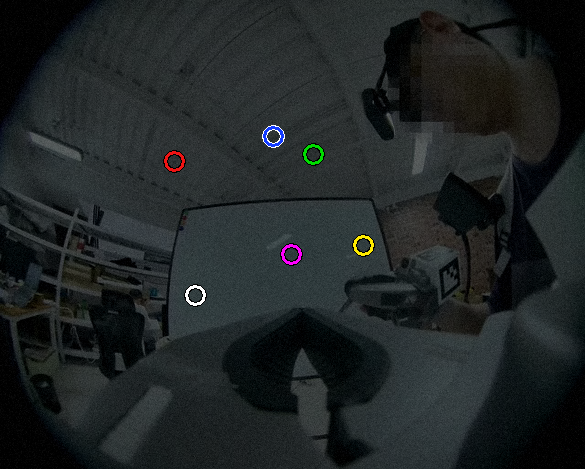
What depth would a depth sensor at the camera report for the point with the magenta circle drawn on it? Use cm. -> about 62.9 cm
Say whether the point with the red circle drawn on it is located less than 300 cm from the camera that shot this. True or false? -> true
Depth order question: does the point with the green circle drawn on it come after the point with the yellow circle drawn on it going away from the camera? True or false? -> true
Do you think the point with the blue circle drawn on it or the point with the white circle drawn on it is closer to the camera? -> the point with the white circle drawn on it
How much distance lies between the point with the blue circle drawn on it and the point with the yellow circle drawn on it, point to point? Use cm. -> about 154.2 cm
